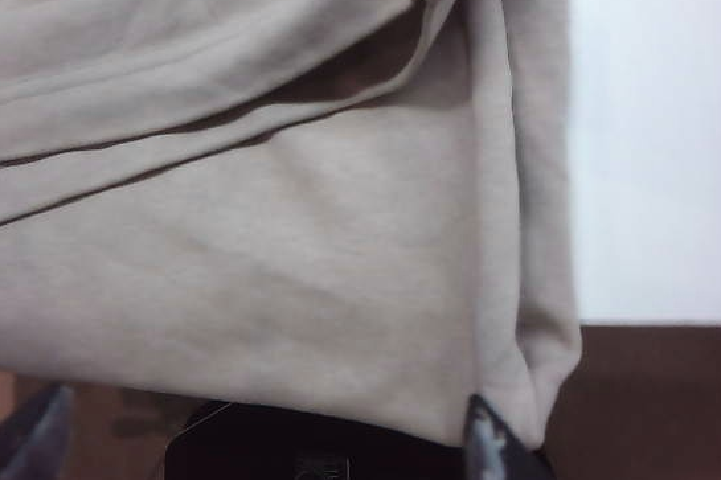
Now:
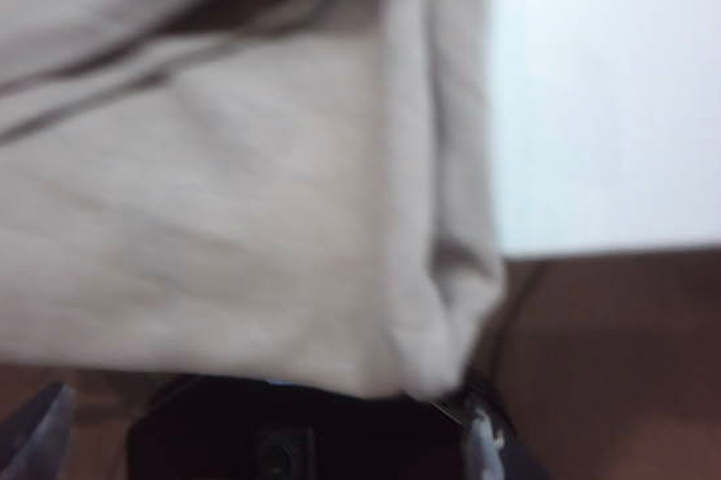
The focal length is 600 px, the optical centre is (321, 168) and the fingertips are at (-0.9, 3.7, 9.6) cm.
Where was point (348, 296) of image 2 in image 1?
[435, 350]
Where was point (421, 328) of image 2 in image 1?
[508, 388]
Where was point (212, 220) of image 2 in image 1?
[310, 270]
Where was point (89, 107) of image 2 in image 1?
[201, 161]
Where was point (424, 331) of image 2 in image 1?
[510, 390]
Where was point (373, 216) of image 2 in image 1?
[460, 277]
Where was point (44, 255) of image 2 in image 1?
[155, 291]
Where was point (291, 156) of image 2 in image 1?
[385, 216]
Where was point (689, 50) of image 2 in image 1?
out of view
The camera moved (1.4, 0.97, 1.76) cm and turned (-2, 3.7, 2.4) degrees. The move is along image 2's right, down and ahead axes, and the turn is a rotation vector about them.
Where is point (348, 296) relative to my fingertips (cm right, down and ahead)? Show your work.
Match in image 1: (435, 350)
Lens distortion: small
Corrected for the turn = (435, 350) rotated by (2, -3.7, -2.4) degrees = (401, 322)
Disparity in x = 401 − 348 = 53 px
Pixels from centre = 401 − 321 = 80 px
Depth = (focal length × move right − pixels from centre × move ahead) / disparity = (600 × 1.4 − 80 × 1.76) / 53 = (840 − 140.8) / 53 = 699.2 / 53 = 13.2 cm
Right of the camera = (x − centre x) × depth / focal length = (348 − 321) × 13.2 / 600 = 0.6 cm
Down from the camera = (y − centre y) × depth / focal length = (296 − 168) × 13.2 / 600 = 2.8 cm
From the fingertips = (right, down, depth) − fingertips = (0.6, 2.8, 13.2) − (-0.9, 3.7, 9.6) = (1.5, -0.9, 3.6) cm
Between the fingers? no
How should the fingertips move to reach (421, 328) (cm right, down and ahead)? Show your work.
Match in image 1: (508, 388)
Lens distortion: small
Corrected for the turn = (508, 388) rotated by (2, -3.7, -2.4) degrees = (473, 354)
Disparity in x = 473 − 421 = 52 px
Pixels from centre = 473 − 321 = 152 px
Depth = (focal length × move right − pixels from centre × move ahead) / disparity = (600 × 1.4 − 152 × 1.76) / 52 = (840 − 267.52) / 52 = 572.48 / 52 = 11.0 cm
Right of the camera = (x − centre x) × depth / focal length = (421 − 321) × 11.0 / 600 = 1.8 cm
Down from the camera = (y − centre y) × depth / focal length = (328 − 168) × 11.0 / 600 = 2.9 cm
From the fingertips = (right, down, depth) − fingertips = (1.8, 2.9, 11.0) − (-0.9, 3.7, 9.6) = (2.7, -0.8, 1.4) cm
Between the fingers? no
